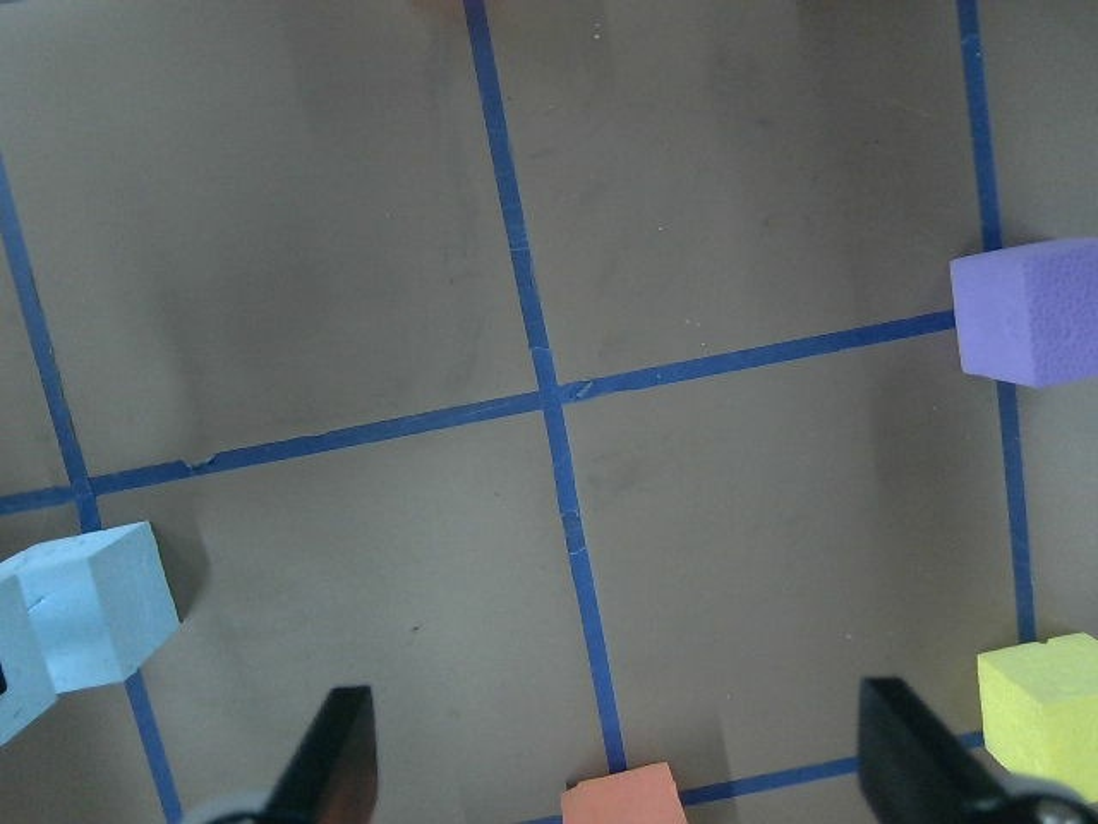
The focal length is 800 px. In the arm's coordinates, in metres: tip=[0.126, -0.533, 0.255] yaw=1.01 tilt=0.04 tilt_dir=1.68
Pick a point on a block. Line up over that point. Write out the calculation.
Block: pixel (1023, 299)
Spot straight below the gripper: (560, 480)
Offset right in the image ~ 0.204 m
Offset up in the image ~ 0.085 m
Image right, in the arm's axes = (cos(yaw), sin(yaw)) = (cos(1.01), sin(1.01)) = (0.532, 0.847)
Image up, in the arm's axes = (-sin(yaw), cos(yaw)) = (-0.847, 0.532)
Move = offset right * image right + offset up * image up = 0.204 * (0.532, 0.847) + 0.085 * (-0.847, 0.532) = (0.037, 0.218) m
Goal = tip + move = (0.126, -0.533) + (0.037, 0.218) = (0.163, -0.315) m
Length of the move = sqrt(0.037**2 + 0.218**2) = 0.221 m
Lined up already (within 0.02 m)? 0.221 >= 0.02, so no
